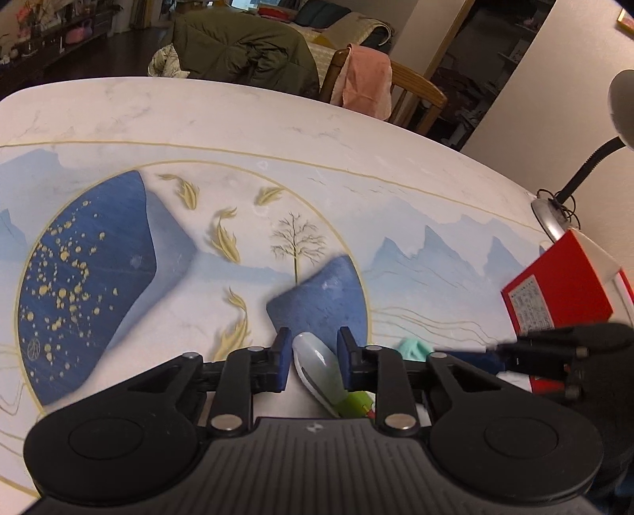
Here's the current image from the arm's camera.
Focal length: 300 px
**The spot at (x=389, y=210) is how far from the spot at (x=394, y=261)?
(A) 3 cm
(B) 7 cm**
B

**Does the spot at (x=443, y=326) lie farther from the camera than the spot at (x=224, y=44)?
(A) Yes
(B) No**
B

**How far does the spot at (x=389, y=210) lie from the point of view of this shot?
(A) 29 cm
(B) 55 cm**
A

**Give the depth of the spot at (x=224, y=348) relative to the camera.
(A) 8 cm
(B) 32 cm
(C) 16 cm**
C

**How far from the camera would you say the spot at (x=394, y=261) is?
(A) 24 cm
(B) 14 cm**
A

